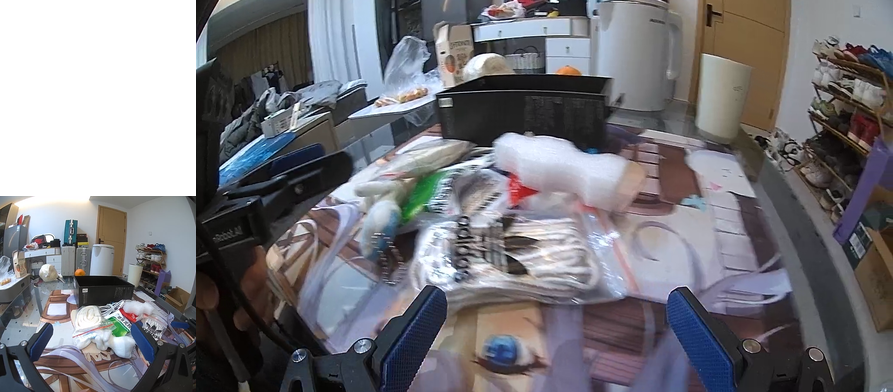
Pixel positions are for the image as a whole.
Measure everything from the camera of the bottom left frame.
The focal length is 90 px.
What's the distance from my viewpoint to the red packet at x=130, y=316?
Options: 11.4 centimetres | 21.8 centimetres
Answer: 21.8 centimetres
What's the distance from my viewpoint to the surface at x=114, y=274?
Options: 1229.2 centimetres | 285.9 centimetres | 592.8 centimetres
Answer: 285.9 centimetres
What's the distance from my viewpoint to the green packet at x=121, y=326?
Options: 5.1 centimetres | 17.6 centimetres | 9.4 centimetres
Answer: 17.6 centimetres
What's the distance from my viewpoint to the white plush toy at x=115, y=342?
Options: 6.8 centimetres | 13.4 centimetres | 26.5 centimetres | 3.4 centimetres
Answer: 13.4 centimetres
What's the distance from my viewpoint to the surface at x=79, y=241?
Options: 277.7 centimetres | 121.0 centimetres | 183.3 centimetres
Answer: 183.3 centimetres
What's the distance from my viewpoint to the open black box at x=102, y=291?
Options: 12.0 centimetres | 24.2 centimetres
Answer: 24.2 centimetres
